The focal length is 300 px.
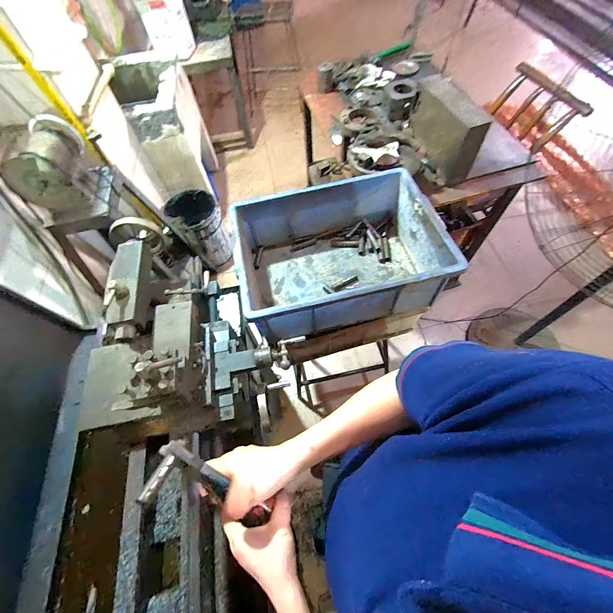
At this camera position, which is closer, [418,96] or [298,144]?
[418,96]

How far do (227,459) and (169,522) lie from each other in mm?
242

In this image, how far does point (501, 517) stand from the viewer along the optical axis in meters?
0.15

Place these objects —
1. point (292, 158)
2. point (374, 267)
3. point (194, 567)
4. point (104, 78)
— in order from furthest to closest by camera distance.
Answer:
point (292, 158) > point (104, 78) > point (374, 267) > point (194, 567)

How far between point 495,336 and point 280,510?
152.5 cm

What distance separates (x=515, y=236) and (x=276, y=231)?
1.45 metres

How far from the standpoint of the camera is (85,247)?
1313 mm

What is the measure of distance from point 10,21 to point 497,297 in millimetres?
2094

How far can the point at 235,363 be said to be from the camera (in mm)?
556

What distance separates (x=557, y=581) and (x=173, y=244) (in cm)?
161.2

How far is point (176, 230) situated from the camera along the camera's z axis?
1464 mm

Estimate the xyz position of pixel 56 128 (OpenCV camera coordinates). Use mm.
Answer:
(-781, -556, 927)

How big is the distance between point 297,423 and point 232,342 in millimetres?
959

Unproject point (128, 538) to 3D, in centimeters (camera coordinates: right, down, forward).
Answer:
(-27.5, 35.9, 45.9)

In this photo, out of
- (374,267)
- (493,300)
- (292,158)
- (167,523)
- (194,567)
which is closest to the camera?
(194,567)

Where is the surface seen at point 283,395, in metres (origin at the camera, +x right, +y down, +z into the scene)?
(-0.113, 0.432, 1.440)

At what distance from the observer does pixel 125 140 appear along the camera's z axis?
4.417 feet

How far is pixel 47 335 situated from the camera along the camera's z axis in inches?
28.63

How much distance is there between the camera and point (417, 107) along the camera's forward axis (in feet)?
3.48

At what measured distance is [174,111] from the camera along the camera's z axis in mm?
1419

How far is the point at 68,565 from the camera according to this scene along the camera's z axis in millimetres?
608

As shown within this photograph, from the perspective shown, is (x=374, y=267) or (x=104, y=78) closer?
(x=374, y=267)

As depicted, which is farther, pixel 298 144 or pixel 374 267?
pixel 298 144
